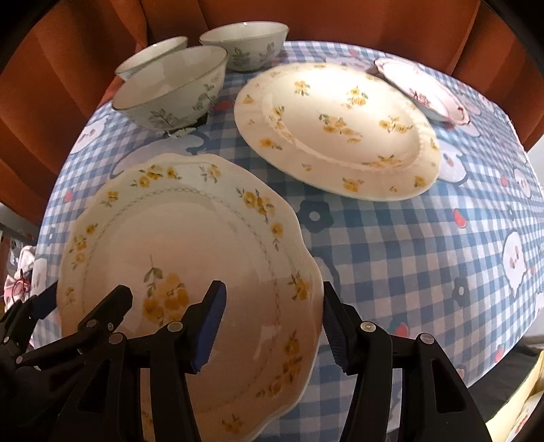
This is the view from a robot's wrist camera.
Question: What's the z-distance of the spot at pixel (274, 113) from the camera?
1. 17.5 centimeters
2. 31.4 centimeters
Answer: 1. 17.5 centimeters

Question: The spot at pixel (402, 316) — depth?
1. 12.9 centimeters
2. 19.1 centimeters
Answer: 1. 12.9 centimeters

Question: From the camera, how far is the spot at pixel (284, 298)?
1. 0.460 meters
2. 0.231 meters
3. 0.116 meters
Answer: 3. 0.116 meters

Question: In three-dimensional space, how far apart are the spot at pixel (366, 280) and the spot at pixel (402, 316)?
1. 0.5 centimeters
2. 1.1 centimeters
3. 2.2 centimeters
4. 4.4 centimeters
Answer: 4. 4.4 centimeters

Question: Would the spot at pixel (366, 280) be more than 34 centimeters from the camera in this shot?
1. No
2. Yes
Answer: 1. No

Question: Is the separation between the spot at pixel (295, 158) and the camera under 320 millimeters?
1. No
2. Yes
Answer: 2. Yes

